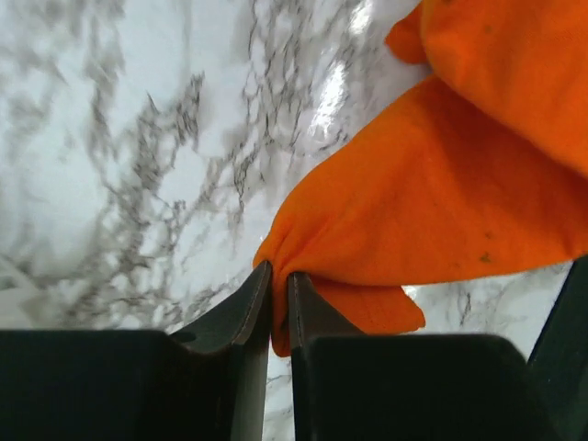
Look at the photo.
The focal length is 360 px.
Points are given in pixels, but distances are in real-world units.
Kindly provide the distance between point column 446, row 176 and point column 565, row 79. approx. 6.0 cm
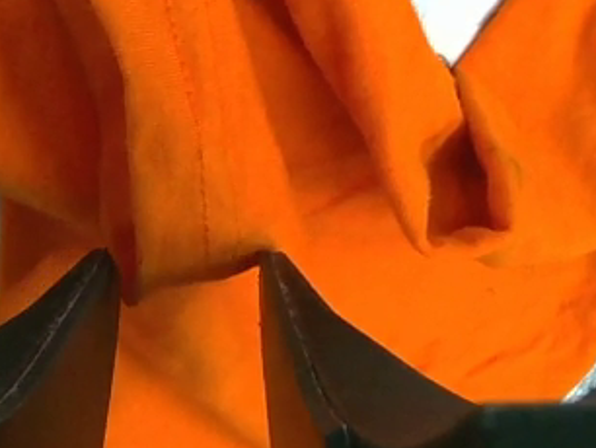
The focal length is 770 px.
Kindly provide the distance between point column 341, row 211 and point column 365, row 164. approx. 1.6 cm
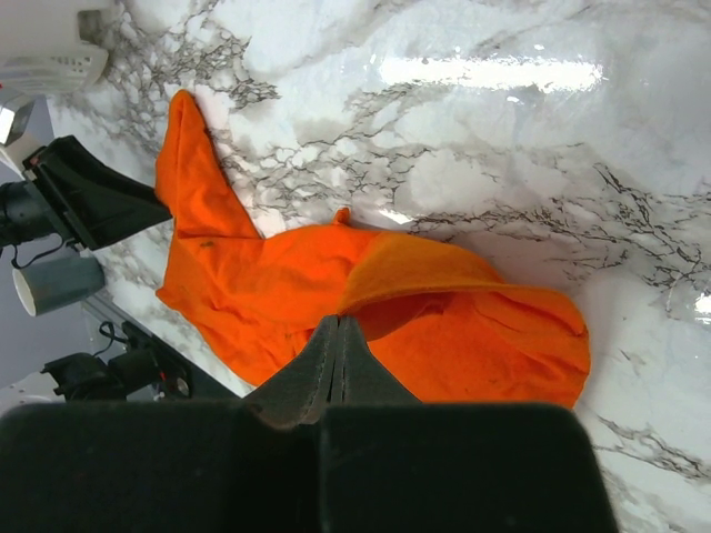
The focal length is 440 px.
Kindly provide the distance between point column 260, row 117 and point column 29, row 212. approx. 24.8 cm
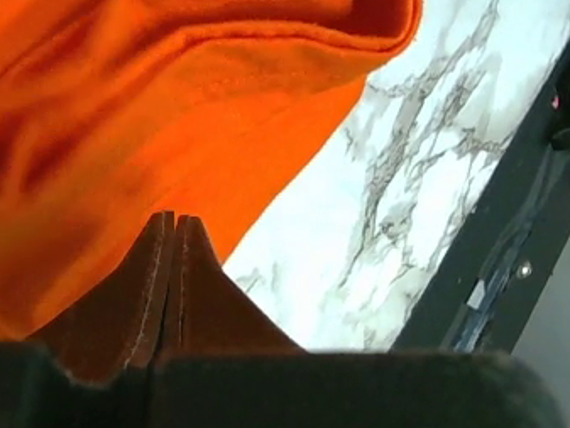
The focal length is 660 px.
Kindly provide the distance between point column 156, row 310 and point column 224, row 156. approx. 9.5 cm
